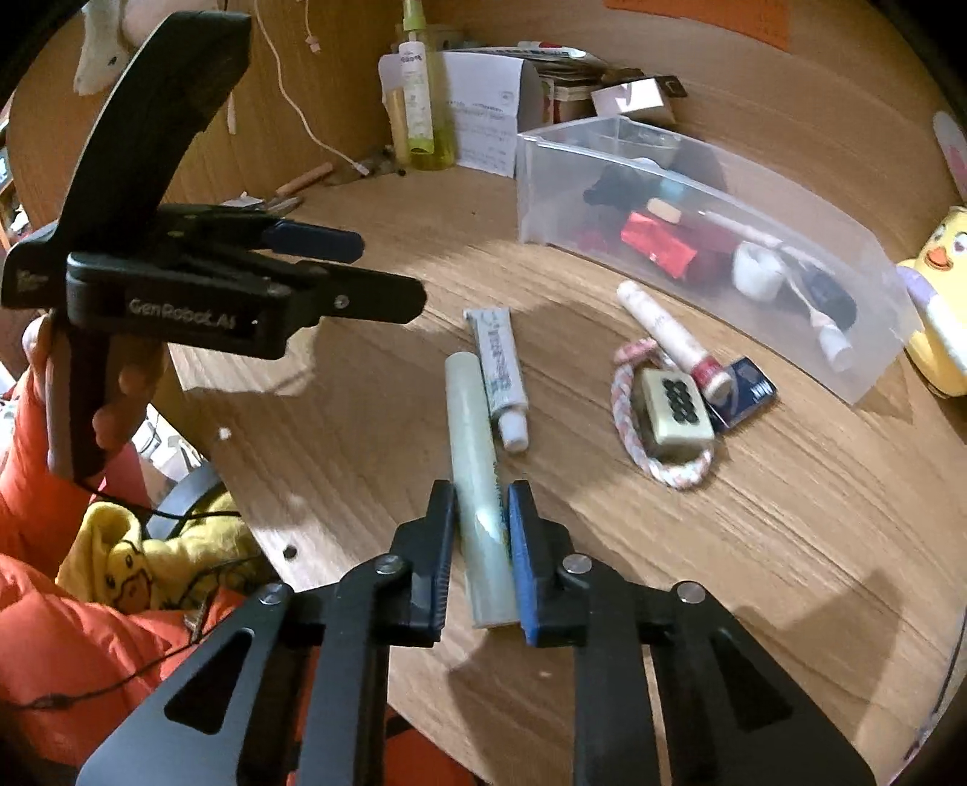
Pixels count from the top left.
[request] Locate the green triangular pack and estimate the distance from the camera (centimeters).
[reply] I can't tell, because I don't see any green triangular pack.
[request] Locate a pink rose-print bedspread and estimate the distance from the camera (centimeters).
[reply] I can't see the pink rose-print bedspread here.
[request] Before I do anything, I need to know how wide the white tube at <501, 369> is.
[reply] Best guess: 1.5 centimetres.
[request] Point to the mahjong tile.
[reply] <671, 405>
